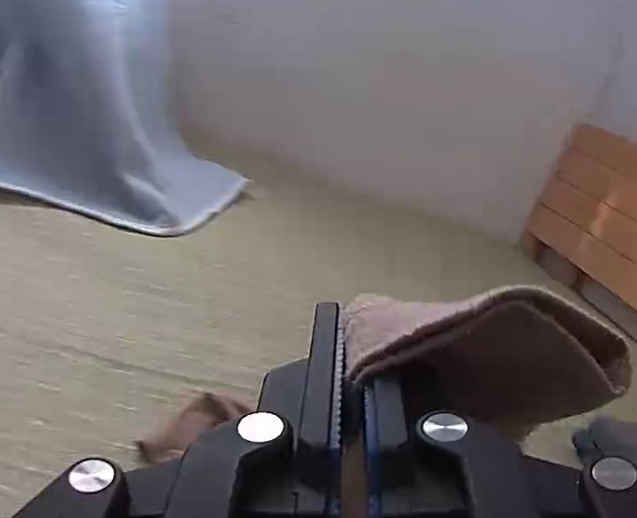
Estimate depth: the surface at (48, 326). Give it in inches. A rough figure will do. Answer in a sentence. From where the picture was taken, the surface at (48, 326) is about 20 in away.
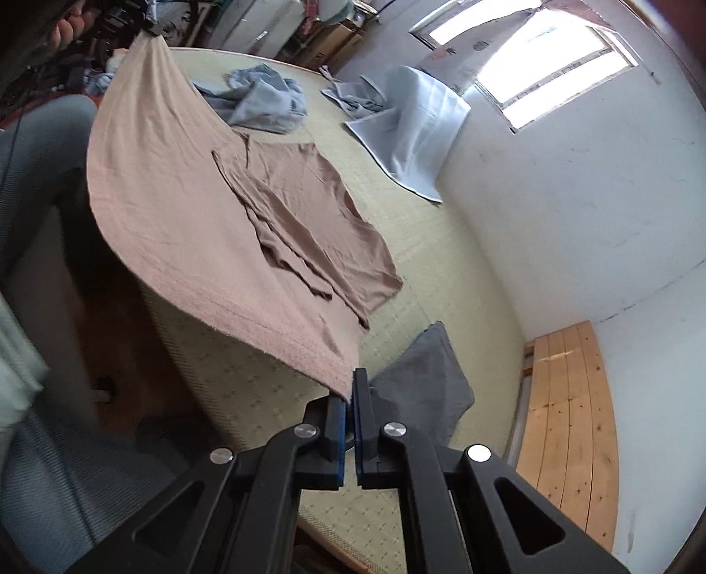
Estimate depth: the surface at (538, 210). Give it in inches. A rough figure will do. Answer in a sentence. From where the picture was taken, the surface at (538, 210) is about 44 in away.
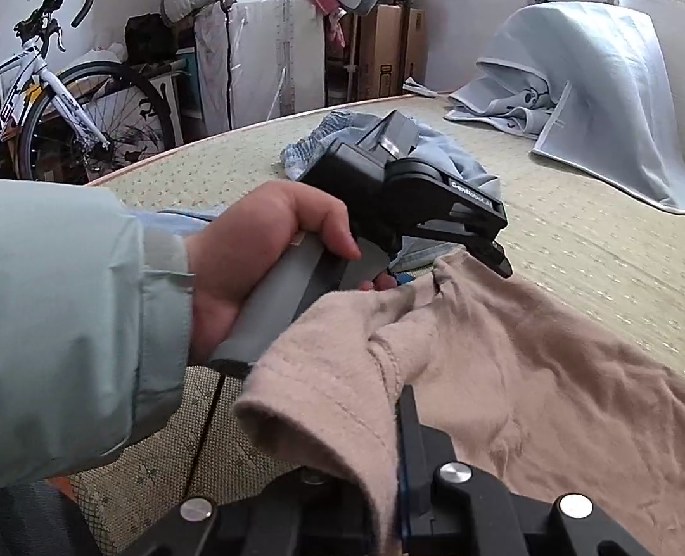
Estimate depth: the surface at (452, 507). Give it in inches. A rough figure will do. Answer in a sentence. From where the picture was taken, the surface at (452, 507) is about 3 in away.
